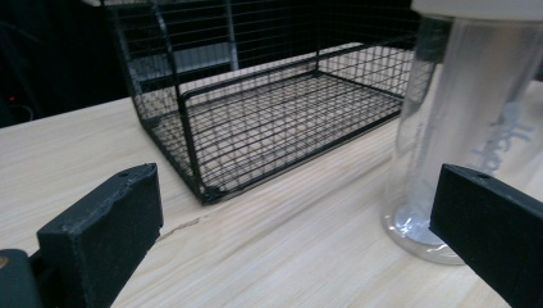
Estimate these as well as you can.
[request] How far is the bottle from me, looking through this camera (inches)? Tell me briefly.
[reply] Roughly 5.2 in from the viewpoint.
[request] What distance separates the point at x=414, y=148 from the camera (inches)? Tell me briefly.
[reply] Roughly 6.3 in.
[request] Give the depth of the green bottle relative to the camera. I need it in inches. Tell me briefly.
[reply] I don't see the green bottle anywhere in the frame.
